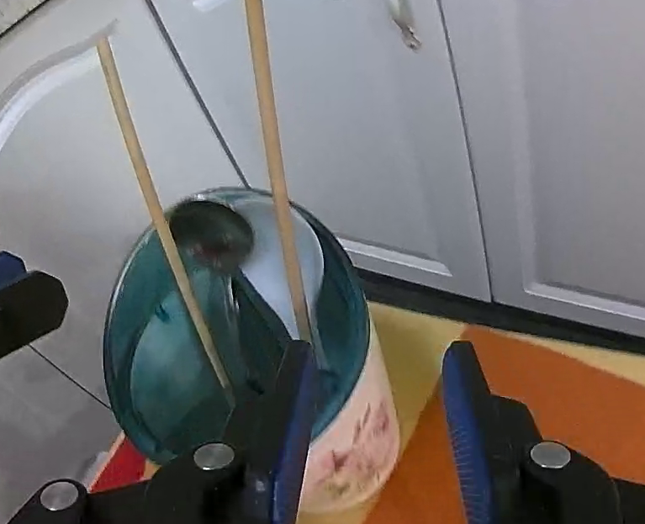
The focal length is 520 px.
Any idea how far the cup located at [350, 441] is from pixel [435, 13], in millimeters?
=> roughly 431 mm
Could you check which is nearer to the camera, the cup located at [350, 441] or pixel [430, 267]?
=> the cup located at [350, 441]
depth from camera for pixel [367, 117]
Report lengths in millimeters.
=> roughly 648 mm
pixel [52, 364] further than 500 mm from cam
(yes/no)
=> yes
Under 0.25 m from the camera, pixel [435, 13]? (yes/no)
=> no
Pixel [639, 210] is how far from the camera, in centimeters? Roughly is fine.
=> roughly 52 cm
